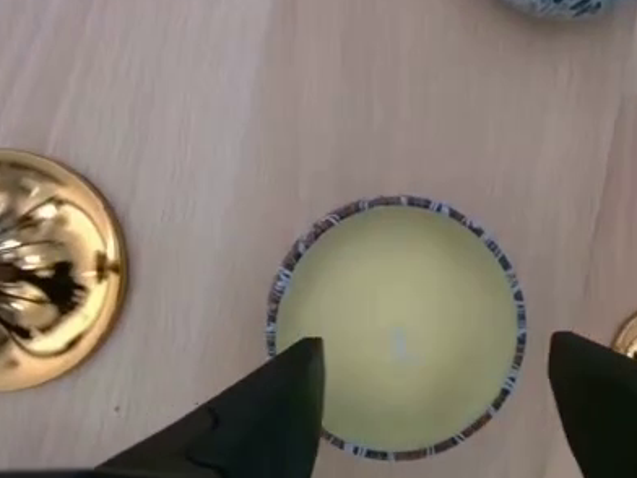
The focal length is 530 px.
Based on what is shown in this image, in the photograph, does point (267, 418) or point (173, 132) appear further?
point (173, 132)

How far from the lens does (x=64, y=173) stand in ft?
0.51

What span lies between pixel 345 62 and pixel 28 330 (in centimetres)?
11.4

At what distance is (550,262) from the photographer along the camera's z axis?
14.7 centimetres

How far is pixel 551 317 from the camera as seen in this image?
14.6 cm

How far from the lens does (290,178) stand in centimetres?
15.5

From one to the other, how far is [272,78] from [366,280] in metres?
0.07

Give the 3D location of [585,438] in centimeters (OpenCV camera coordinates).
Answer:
(4.6, 3.5, 8.5)

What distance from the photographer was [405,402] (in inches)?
4.77

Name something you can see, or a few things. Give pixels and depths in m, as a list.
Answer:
- yellow candle (397, 324): 0.125 m

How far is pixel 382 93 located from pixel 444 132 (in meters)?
0.02

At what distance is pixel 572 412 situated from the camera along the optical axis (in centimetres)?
8.9

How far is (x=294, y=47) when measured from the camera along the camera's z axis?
0.515 feet

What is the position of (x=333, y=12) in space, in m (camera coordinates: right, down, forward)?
(0.005, -0.066, 0.157)

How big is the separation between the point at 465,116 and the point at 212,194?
0.08 meters

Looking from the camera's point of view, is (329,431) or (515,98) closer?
(329,431)

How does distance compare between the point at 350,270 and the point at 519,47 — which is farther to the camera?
the point at 519,47

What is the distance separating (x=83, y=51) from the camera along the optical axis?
0.532ft
